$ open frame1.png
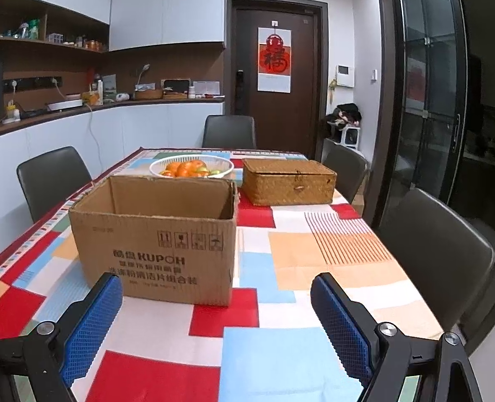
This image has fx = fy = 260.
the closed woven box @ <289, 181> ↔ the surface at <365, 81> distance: 1.86 m
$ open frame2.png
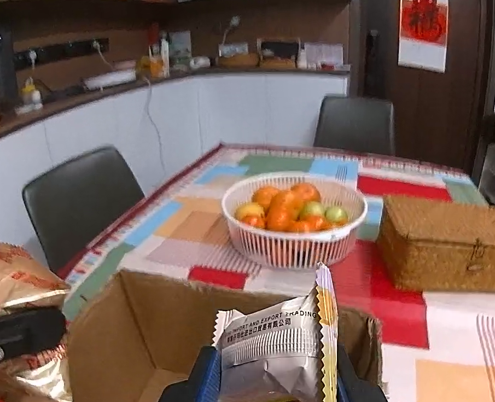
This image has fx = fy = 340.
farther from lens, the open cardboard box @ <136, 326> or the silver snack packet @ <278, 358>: the open cardboard box
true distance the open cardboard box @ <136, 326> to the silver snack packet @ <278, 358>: 0.27 m
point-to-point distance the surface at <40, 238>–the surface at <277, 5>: 1.89 m
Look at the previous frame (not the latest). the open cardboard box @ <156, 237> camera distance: 0.30 m
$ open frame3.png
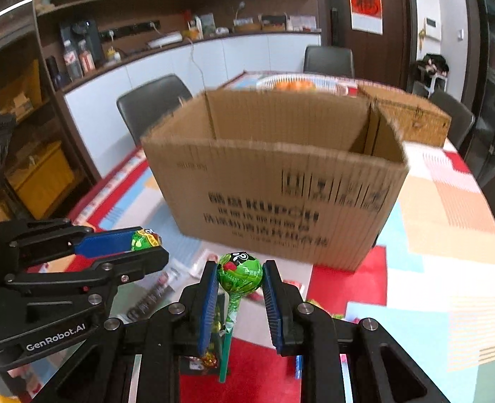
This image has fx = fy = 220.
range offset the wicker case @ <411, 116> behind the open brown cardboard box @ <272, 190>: 0.20 m
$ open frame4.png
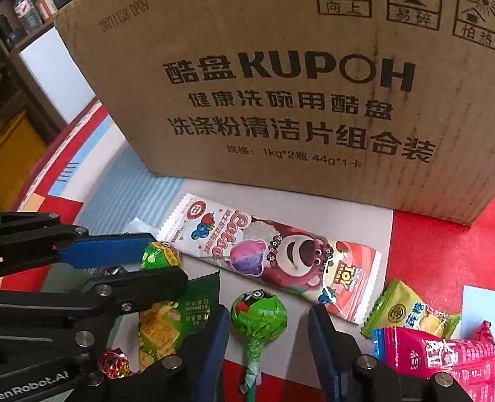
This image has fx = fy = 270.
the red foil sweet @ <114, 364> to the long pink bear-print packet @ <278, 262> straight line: 0.10 m
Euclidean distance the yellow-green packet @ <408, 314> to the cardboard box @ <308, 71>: 0.11 m
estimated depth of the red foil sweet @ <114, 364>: 0.10 m
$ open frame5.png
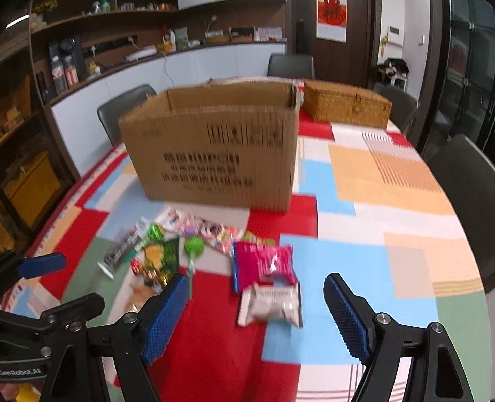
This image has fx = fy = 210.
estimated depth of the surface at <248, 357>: 0.16 m
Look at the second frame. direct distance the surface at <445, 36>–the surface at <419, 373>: 2.26 m
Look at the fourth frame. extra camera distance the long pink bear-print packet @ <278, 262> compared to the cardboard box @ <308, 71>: 0.04 m
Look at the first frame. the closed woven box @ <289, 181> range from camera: 0.68 m
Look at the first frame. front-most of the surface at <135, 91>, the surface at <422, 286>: the surface at <422, 286>
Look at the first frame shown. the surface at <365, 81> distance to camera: 1.94 m
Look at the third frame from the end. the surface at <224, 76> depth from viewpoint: 1.78 m
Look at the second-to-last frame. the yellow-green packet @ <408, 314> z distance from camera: 0.09 m
